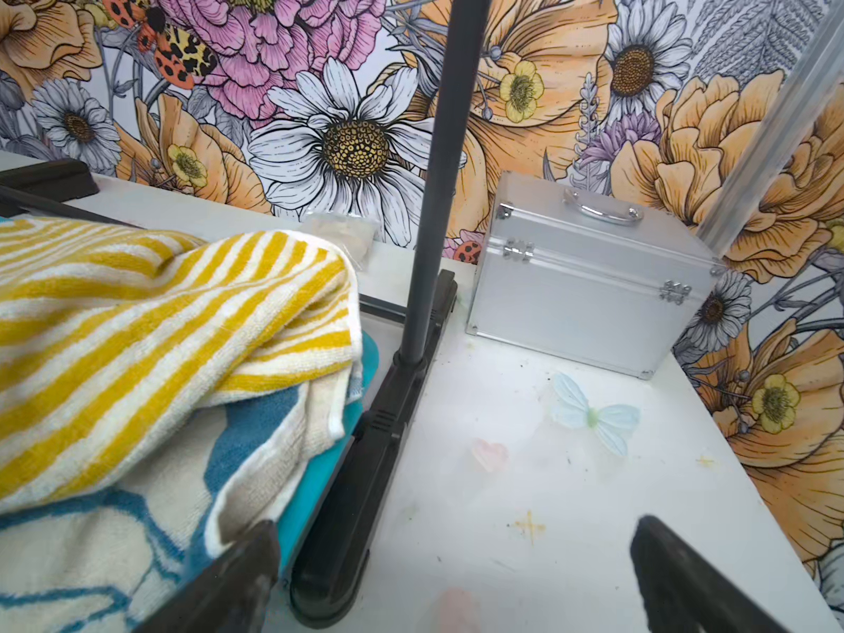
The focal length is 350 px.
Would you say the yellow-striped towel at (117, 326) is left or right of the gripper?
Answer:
Left
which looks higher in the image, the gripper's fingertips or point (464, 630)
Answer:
The gripper's fingertips
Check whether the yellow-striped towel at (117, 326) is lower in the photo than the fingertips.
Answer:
No
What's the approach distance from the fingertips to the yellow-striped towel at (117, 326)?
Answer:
0.081 m
